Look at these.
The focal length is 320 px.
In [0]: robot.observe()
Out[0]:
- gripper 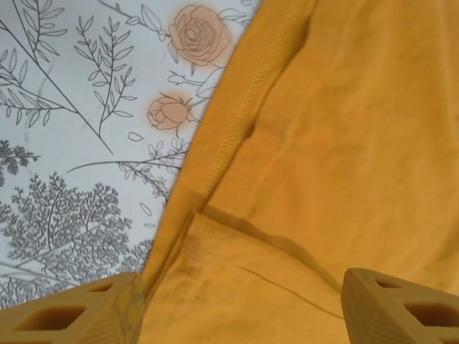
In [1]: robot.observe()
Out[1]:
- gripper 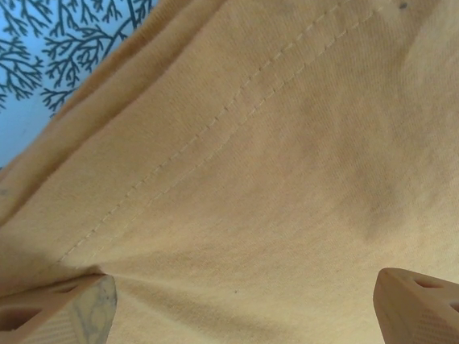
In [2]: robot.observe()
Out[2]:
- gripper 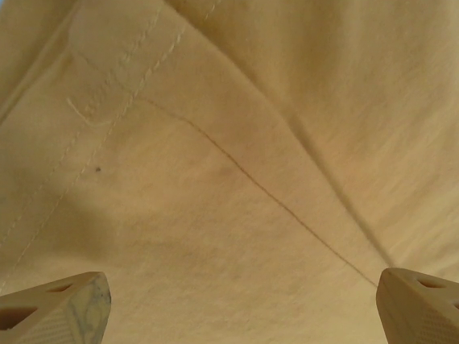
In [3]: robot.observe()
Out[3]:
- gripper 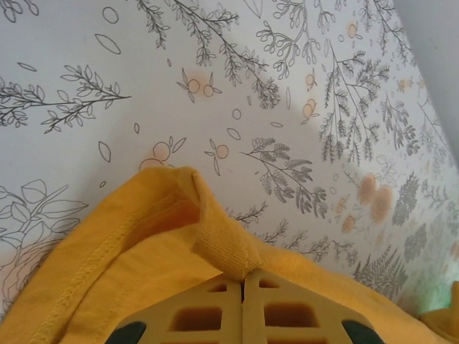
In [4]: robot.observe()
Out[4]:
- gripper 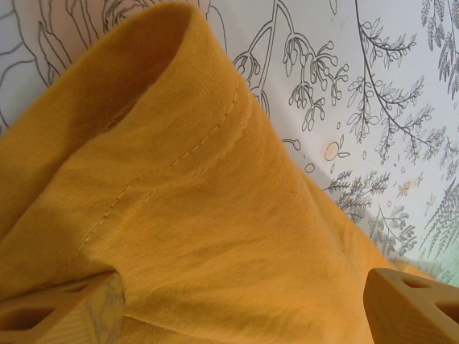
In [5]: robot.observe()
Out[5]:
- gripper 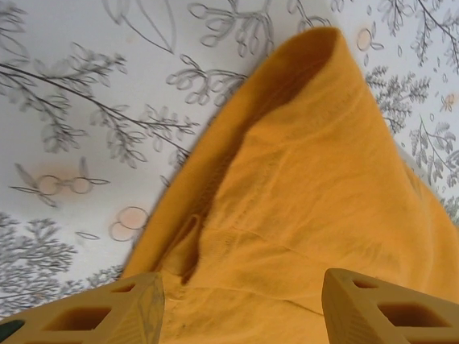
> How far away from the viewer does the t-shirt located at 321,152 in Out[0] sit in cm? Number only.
18.8
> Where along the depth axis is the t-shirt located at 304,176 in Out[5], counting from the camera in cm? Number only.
13.9
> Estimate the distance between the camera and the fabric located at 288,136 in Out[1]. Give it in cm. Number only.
8.6
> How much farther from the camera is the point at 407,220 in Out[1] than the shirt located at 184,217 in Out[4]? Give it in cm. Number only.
2.9
